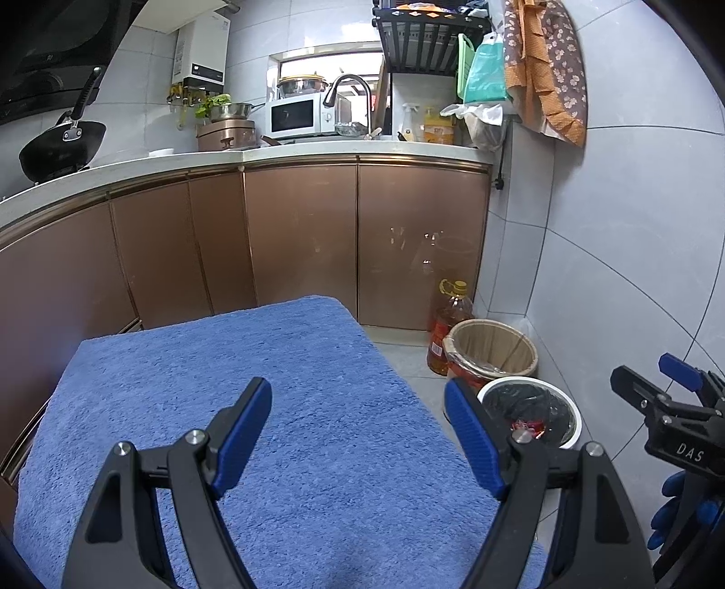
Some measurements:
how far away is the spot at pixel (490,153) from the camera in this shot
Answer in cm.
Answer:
73.2cm
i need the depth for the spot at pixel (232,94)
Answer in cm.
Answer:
117.9cm
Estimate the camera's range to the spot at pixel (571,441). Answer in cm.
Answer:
35.7cm
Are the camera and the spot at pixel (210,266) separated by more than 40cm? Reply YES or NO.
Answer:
YES
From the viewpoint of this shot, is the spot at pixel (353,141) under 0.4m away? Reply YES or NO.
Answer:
NO
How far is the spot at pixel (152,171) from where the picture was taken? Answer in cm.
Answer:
49.1cm
